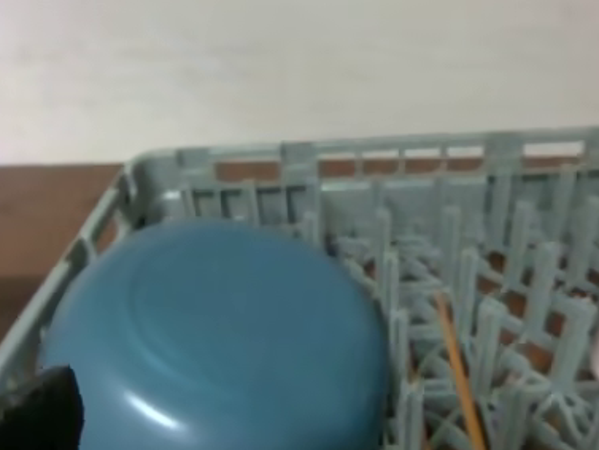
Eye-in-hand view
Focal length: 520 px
I want to know how far point x=385, y=24 is from the camera. Give it in centimetres. Reply in plain English. The estimated depth of point x=385, y=24 from the camera is 55.6 centimetres.
How far away from the viewer does point x=240, y=412 sit? Give it in centimetres. Reply in plain English. Point x=240, y=412 lies at roughly 23.5 centimetres from the camera.
i need the depth for point x=548, y=239
Give it in centimetres. Reply in plain English. From where the picture was taken, point x=548, y=239 is about 44.7 centimetres away.
Need to know how much deeper point x=54, y=21 is than point x=299, y=228. Give it in centimetres. Reply in plain English. The depth gap between point x=299, y=228 and the farther point x=54, y=21 is 11.1 centimetres.
